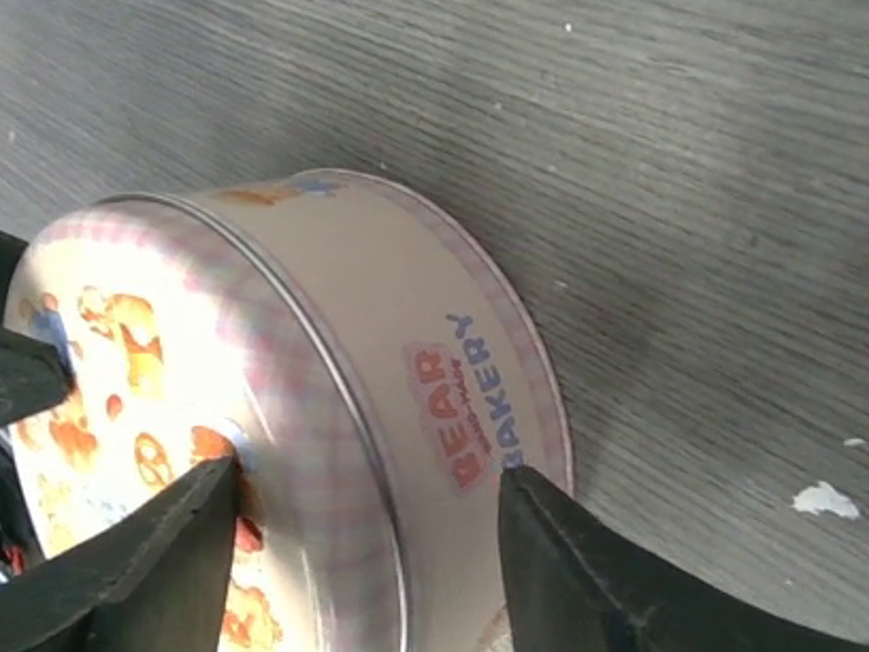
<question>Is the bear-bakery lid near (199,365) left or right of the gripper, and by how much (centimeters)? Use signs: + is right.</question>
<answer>-3</answer>
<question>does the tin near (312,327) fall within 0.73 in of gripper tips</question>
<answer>No</answer>
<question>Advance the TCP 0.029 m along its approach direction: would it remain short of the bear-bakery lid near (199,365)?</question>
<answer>No</answer>
